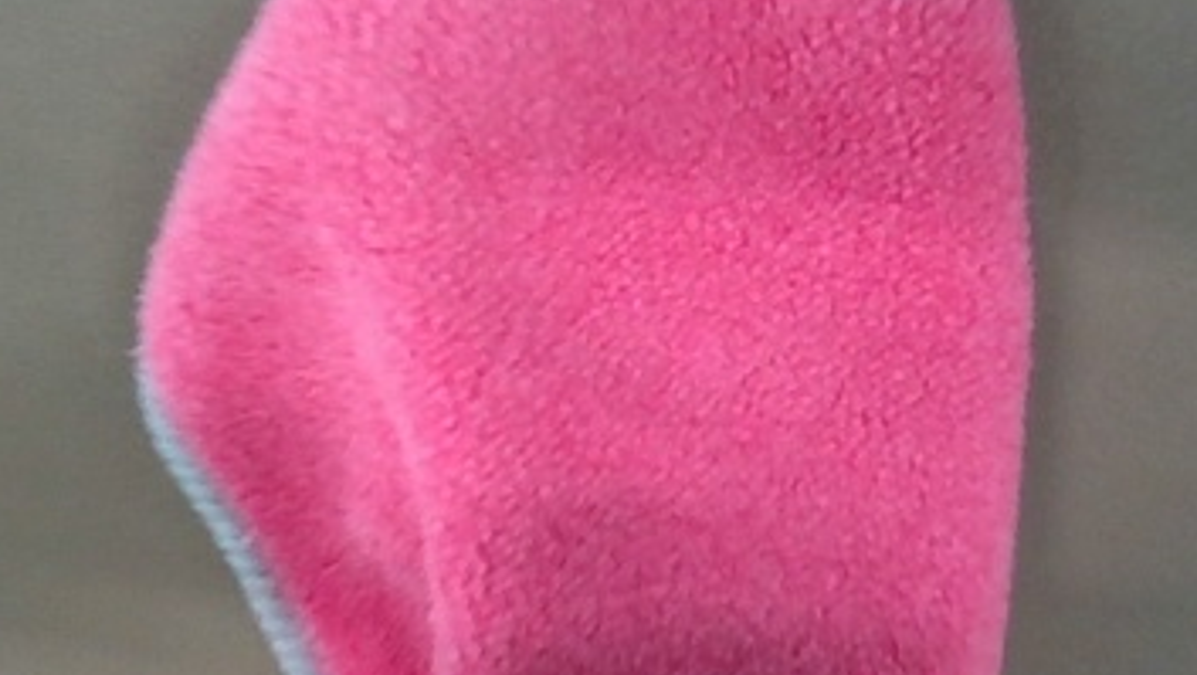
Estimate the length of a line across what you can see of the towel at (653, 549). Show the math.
Real size ≈ 11.9 cm
Opposite edges: (204, 515), (1009, 577)
Size in the image = √((1009 - 204)² + (577 - 515)²) = 807 px
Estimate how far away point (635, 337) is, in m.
0.17
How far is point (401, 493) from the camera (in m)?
0.19
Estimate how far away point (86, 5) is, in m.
0.17
